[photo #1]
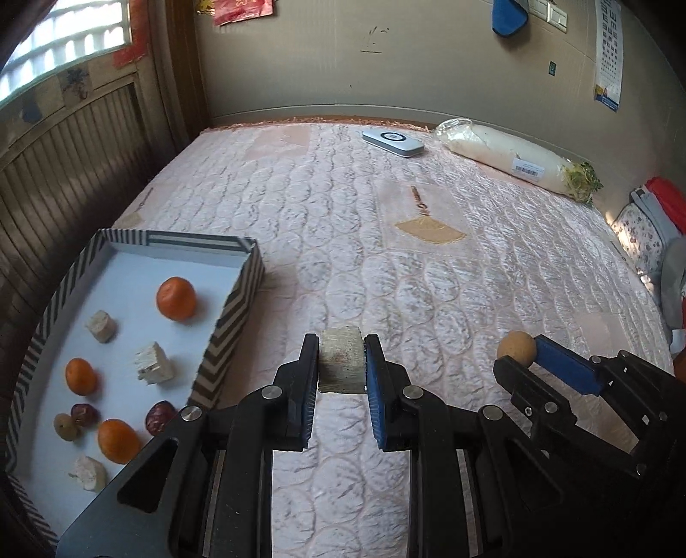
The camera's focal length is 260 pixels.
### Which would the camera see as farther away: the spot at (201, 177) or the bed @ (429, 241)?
the spot at (201, 177)

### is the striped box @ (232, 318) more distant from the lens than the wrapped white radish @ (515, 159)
nope

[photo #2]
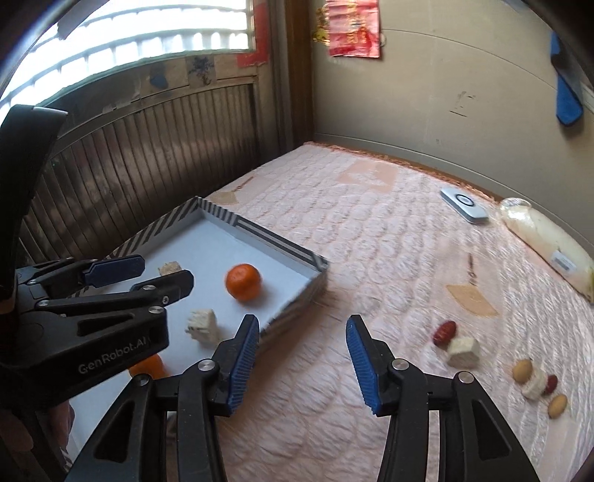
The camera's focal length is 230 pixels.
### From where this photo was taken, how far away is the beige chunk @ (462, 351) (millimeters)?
139 mm

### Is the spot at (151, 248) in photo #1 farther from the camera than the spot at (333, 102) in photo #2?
nope

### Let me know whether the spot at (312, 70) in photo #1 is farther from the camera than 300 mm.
yep

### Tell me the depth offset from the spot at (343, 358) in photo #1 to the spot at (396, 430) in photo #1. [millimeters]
-40 mm

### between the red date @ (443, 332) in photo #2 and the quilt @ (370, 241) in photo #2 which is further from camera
the quilt

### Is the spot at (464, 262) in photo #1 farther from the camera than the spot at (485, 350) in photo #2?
yep

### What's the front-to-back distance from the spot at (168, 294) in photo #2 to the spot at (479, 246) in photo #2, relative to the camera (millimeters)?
144 mm

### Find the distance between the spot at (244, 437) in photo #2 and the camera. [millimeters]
126 mm

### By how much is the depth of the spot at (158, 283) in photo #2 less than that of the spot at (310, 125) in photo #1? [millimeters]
331 mm

